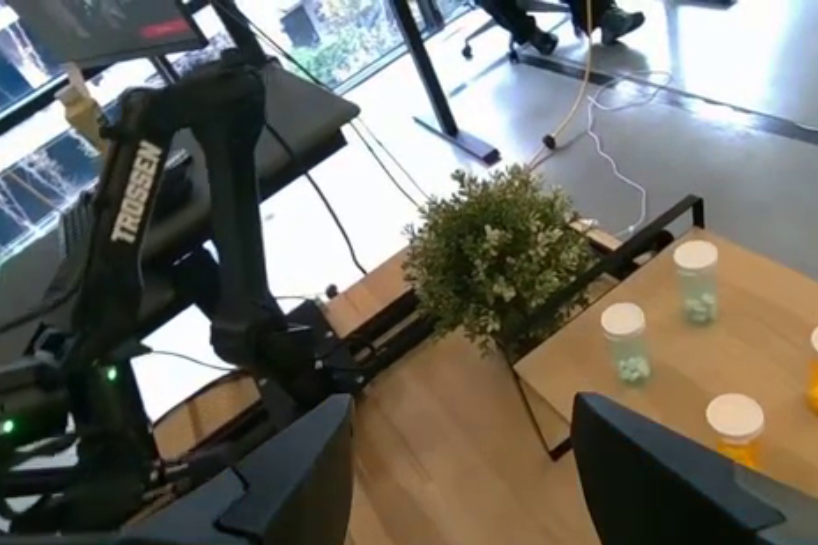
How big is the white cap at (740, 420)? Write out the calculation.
True size ≈ 2.7 cm
Edge pixels: (717, 397), (756, 437)
Size in the image = √((756 - 717)² + (437 - 397)²) = 56 px
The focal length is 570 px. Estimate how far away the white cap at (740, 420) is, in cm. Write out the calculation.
Distance = focal length × true size / size in the image = 570 × 2.7 / 56 = 27.5 cm
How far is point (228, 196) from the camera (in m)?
0.560
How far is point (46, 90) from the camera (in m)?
2.682
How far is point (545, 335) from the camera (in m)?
0.492
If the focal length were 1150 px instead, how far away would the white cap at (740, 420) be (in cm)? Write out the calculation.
Distance = focal length × true size / size in the image = 1150 × 2.7 / 56 = 55.4 cm
